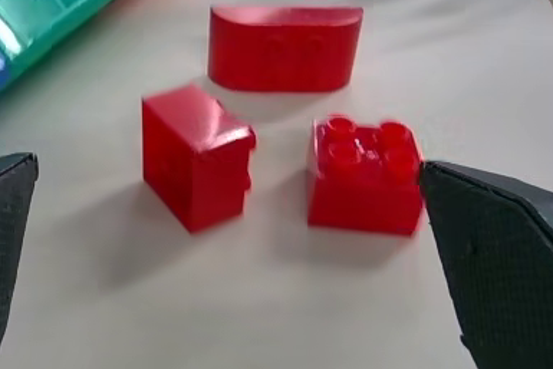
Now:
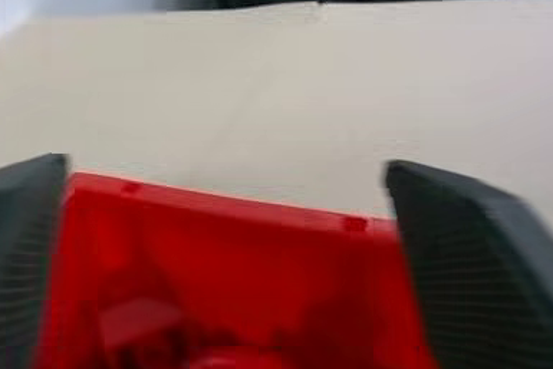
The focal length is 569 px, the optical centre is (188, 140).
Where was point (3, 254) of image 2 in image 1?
on the gripper
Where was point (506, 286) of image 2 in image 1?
on the gripper
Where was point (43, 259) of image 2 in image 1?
on the gripper
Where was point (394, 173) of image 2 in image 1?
on the gripper
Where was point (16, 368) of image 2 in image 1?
on the gripper
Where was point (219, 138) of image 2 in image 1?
out of view
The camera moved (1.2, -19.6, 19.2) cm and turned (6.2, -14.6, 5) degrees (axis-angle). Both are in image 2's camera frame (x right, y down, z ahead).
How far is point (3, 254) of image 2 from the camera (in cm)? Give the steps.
Match in image 1: it moves with the camera, so can't triangulate
Estimated depth ~ 6.8 cm
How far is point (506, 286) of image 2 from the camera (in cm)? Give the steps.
Match in image 1: it moves with the camera, so can't triangulate
Estimated depth ~ 6.6 cm
